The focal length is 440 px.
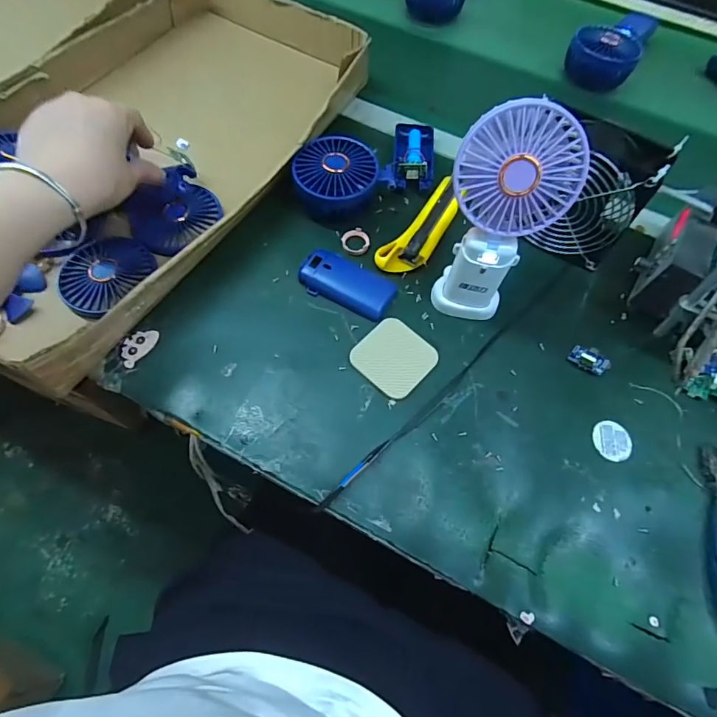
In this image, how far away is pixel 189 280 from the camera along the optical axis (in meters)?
0.429

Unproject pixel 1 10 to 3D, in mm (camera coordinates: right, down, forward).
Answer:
(-513, -500, 631)

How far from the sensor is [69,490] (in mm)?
1002

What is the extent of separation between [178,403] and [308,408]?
11.1 cm

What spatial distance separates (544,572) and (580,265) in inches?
11.57

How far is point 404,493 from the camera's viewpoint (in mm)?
353

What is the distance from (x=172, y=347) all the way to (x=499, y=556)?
1.078ft

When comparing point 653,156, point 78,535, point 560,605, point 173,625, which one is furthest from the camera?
point 78,535

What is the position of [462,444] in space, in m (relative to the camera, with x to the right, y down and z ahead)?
(0.088, 0.073, 0.371)

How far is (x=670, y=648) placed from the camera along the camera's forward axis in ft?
1.028

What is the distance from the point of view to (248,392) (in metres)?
0.384

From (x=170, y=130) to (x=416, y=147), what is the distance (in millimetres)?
291

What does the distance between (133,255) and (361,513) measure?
32.8 cm

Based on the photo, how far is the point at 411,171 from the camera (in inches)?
18.50

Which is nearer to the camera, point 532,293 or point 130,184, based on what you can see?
point 130,184

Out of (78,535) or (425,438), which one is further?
(78,535)

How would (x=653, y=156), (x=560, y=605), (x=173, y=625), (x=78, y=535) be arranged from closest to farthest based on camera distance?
(x=560, y=605) → (x=653, y=156) → (x=173, y=625) → (x=78, y=535)

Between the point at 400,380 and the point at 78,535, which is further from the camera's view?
the point at 78,535

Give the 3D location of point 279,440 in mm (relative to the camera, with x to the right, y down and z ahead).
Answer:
(-66, 69, 370)

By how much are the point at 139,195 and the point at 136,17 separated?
25.4 centimetres

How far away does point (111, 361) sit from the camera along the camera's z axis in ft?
1.282

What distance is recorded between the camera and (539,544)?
33.9 centimetres

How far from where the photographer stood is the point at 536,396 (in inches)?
15.39
